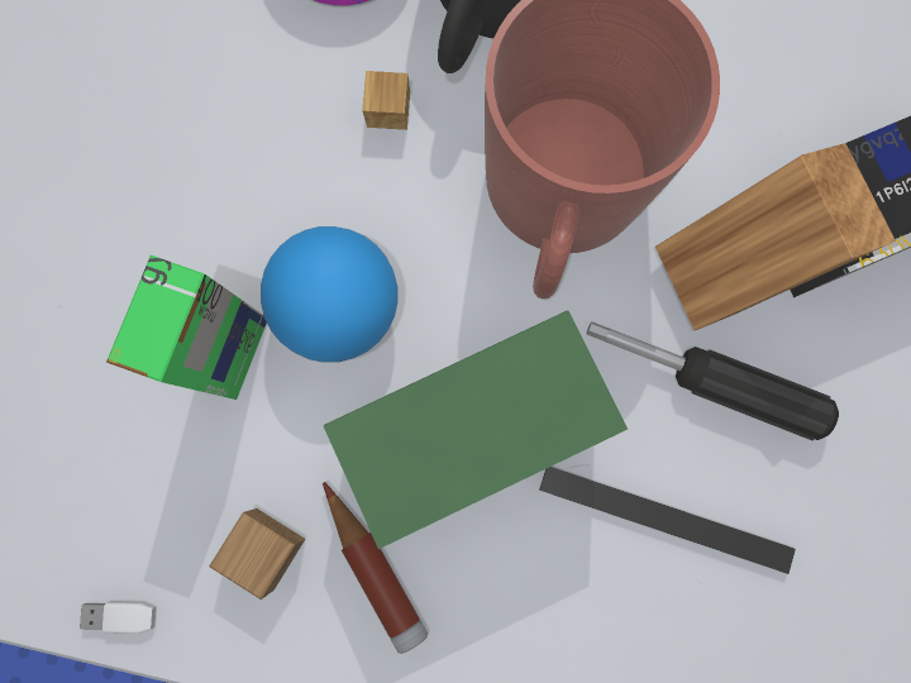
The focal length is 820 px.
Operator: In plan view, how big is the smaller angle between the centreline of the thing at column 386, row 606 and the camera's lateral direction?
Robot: 60 degrees
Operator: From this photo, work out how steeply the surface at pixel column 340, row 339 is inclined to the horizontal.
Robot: 54 degrees
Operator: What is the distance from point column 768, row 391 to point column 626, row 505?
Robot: 9.0 centimeters
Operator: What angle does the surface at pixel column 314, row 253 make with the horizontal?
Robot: 24 degrees
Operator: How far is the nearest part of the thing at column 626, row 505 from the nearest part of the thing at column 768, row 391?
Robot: 5.4 centimeters
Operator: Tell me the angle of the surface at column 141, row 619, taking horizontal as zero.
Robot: 8 degrees
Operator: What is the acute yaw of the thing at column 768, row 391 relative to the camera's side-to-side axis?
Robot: 22 degrees
